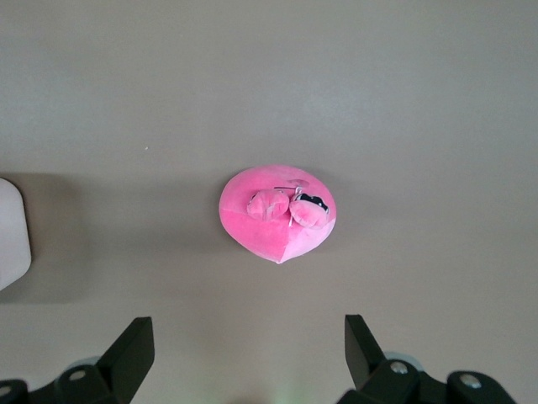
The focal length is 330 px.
sideways offset of the toy @ (277, 209) from fingertips: right: 2.2 cm
the toy @ (277, 209) ahead of fingertips along the approach axis: 27.4 cm
